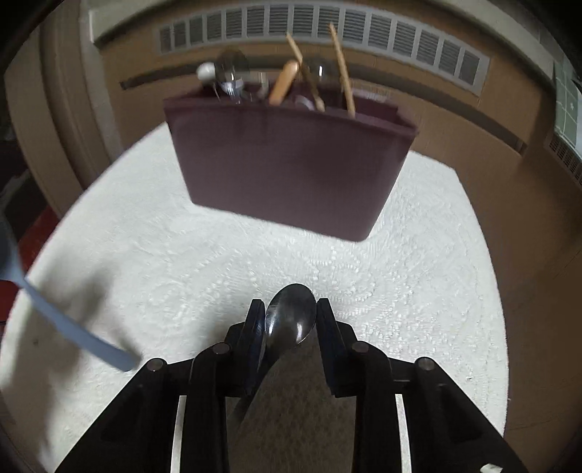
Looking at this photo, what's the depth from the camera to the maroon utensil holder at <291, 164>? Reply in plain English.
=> The maroon utensil holder at <291, 164> has a depth from the camera of 0.14 m.
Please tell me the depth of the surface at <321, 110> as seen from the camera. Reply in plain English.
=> Judging by eye, the surface at <321, 110> is 0.11 m from the camera.
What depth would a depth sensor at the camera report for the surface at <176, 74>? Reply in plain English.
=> The surface at <176, 74> is at a depth of 0.31 m.
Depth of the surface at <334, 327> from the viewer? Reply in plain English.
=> The surface at <334, 327> sits 0.09 m from the camera.
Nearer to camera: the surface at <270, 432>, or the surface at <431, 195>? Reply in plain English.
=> Between the surface at <270, 432> and the surface at <431, 195>, the one that comes first in depth is the surface at <270, 432>.
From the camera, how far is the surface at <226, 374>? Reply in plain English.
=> In this image, the depth of the surface at <226, 374> is roughly 0.07 m.
